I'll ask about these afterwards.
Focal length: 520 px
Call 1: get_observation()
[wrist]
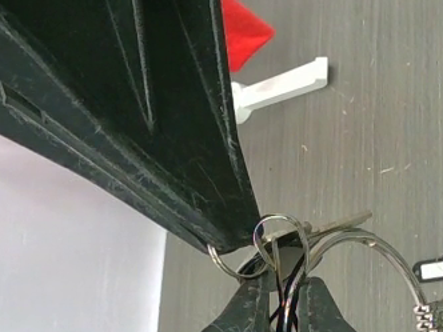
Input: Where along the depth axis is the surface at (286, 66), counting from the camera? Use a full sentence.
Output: The camera depth at the surface at (286, 66) is 0.742 metres.
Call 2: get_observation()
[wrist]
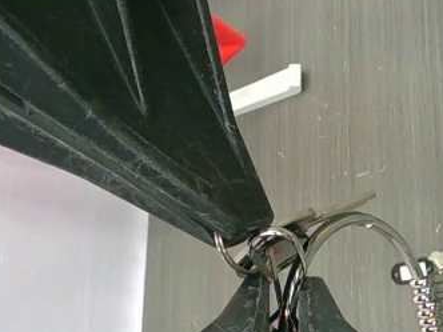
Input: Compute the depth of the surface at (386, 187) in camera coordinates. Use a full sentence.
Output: From where the picture was taken, the surface at (386, 187) is about 0.544 metres away.
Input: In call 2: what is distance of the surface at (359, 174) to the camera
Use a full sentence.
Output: The estimated depth of the surface at (359, 174) from the camera is 0.576 metres.
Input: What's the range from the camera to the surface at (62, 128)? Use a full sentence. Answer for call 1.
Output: Seen from the camera, the surface at (62, 128) lies at a depth of 0.122 metres.
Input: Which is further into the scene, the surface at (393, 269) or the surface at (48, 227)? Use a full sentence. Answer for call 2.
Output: In terms of distance to the camera, between the surface at (393, 269) and the surface at (48, 227) the larger belongs to the surface at (48, 227).
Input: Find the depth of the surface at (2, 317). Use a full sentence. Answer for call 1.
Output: The surface at (2, 317) is at a depth of 0.738 metres.
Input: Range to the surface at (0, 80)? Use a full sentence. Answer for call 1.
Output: Seen from the camera, the surface at (0, 80) lies at a depth of 0.119 metres.
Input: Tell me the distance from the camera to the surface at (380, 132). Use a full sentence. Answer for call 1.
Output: From the lens, the surface at (380, 132) is about 0.584 metres away.
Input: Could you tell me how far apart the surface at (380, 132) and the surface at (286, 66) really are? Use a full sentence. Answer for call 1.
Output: The distance separating the surface at (380, 132) and the surface at (286, 66) is roughly 0.206 metres.
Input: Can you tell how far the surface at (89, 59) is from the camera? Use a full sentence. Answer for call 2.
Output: The surface at (89, 59) lies at roughly 0.116 metres from the camera.
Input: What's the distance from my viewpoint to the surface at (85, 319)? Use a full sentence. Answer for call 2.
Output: The distance between the lens and the surface at (85, 319) is 0.819 metres.
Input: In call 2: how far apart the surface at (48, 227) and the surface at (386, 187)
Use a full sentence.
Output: Measured point to point, the surface at (48, 227) and the surface at (386, 187) are 0.516 metres apart.
